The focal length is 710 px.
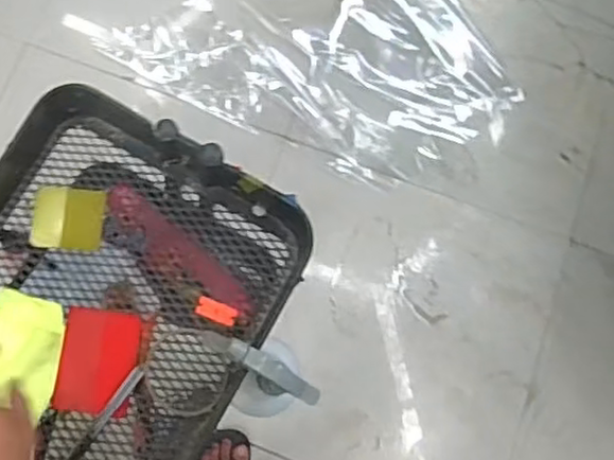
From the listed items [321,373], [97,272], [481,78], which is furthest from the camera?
[481,78]

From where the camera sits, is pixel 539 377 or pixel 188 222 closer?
pixel 188 222

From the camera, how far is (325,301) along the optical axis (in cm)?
145.7

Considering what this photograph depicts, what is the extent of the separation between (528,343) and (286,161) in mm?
586

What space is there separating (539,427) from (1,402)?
1.16 m

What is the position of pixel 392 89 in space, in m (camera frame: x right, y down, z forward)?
(0.171, -0.294, 1.533)

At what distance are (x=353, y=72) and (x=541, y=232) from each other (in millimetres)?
489

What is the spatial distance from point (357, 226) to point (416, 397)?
35.1 cm

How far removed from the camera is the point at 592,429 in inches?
57.43

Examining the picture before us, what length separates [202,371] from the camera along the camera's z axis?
71.2 cm

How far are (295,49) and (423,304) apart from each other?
23.23 inches

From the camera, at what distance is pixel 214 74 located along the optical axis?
4.880 feet

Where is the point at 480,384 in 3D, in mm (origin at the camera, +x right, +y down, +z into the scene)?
(323, 296, 1477)

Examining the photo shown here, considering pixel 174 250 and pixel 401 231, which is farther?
pixel 401 231

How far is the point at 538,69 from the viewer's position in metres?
1.61

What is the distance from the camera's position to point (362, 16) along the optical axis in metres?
1.53

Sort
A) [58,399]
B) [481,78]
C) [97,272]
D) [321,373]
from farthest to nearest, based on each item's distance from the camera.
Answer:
[481,78]
[321,373]
[97,272]
[58,399]

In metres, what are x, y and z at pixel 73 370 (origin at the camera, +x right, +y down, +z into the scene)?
(-0.233, 0.141, 0.685)

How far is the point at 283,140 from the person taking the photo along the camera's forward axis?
149.6 cm

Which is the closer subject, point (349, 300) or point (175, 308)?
point (175, 308)

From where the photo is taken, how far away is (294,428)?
1386mm

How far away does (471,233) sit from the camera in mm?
1522

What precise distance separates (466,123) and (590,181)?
0.26m
